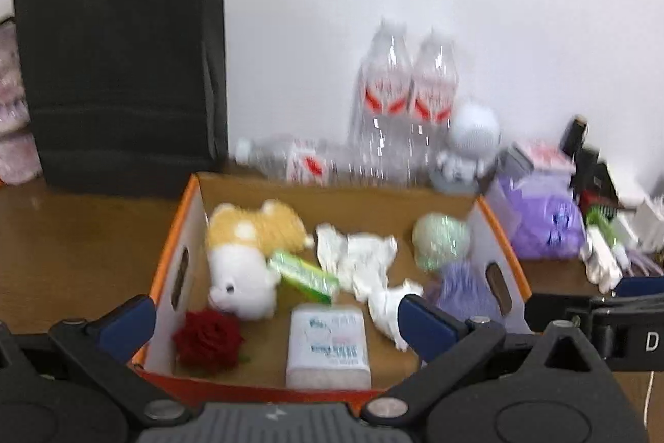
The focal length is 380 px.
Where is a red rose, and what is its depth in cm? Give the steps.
Pixel: (210, 339)
Opposite edges: (174, 332), (241, 348)
Apparent size = sqrt((241 - 174)^2 + (348 - 332)^2) = 69 px
Physical size: about 5.7 cm
Distance from the camera = focal length * physical size / apparent size = 380 * 5.7 / 69 = 31.4 cm
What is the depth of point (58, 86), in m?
0.389
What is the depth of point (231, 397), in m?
0.234
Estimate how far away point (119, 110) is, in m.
0.407
